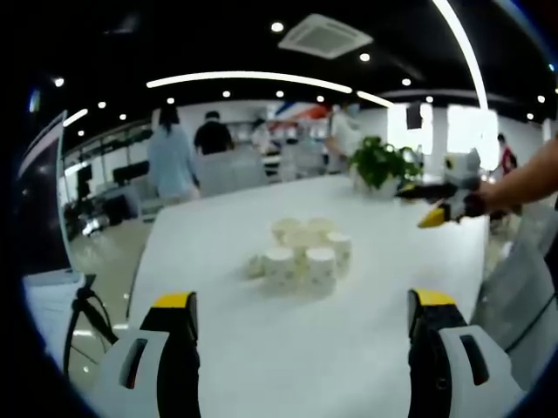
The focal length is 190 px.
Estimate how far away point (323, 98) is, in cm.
534.4
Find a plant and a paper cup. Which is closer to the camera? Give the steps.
Plant: at (378, 161), depth ≈ 74.8 cm
Paper cup: at (277, 259), depth ≈ 30.6 cm
Compare the depths: 30.6 < 74.8
Closer: paper cup
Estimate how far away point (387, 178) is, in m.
0.807
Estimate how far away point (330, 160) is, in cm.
163.4
